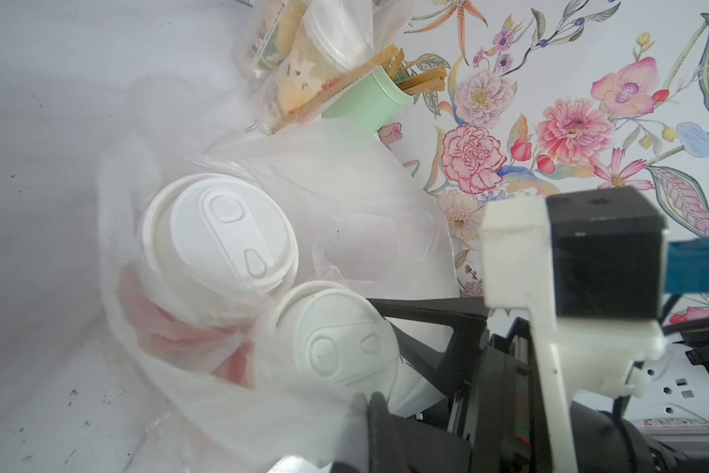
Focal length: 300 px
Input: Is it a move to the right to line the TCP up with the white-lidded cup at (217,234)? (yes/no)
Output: No
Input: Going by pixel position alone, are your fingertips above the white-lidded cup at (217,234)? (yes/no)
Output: No
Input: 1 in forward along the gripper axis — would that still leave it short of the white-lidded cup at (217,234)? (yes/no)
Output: Yes
